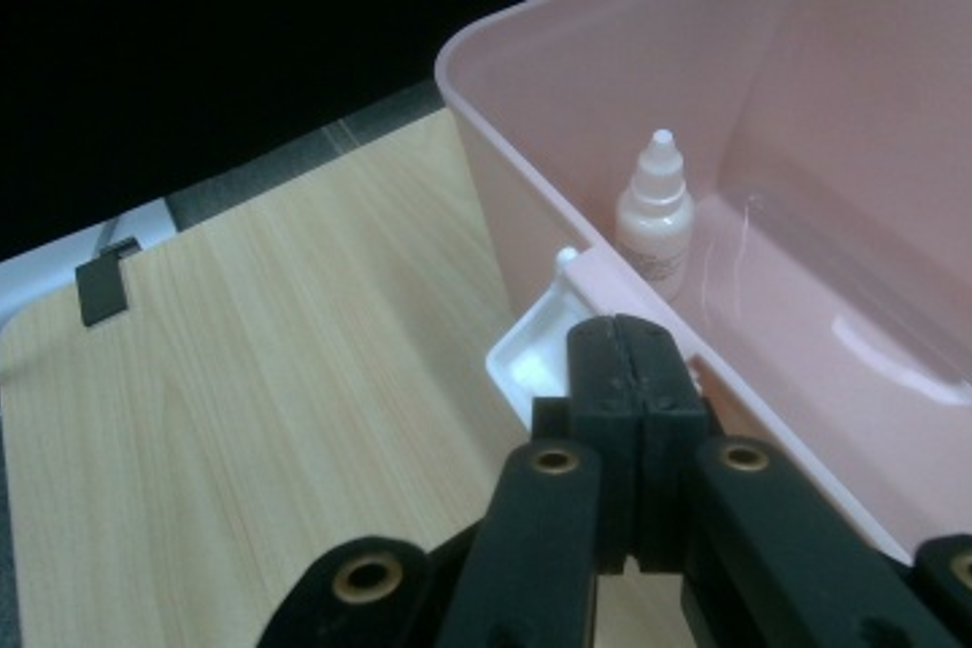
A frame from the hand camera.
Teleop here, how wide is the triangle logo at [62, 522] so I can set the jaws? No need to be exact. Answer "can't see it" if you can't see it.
can't see it
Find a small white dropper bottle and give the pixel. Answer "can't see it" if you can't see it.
[654, 209]
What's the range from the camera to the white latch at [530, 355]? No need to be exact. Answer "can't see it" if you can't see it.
14 cm
